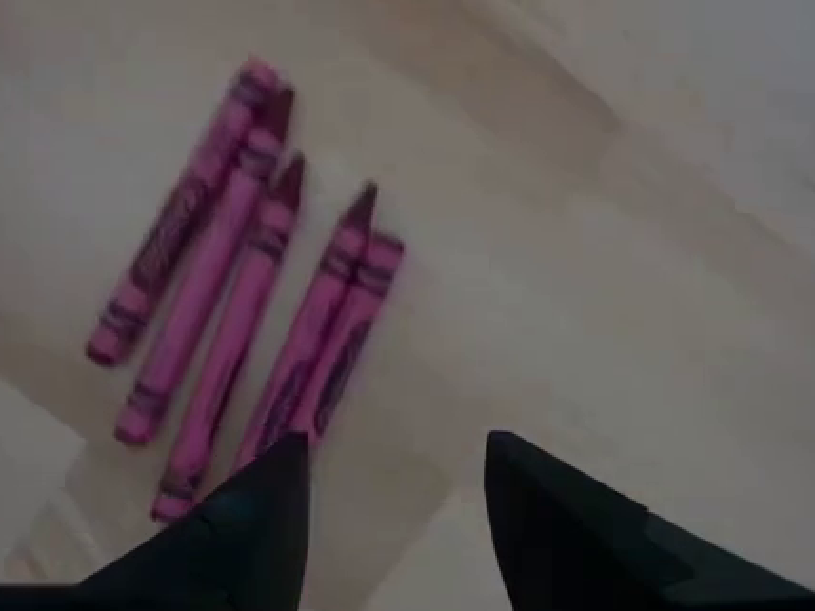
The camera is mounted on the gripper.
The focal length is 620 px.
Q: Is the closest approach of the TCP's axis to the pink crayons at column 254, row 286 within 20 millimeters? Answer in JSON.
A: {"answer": false}
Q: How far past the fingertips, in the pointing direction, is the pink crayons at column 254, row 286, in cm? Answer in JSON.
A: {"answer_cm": 4.4}
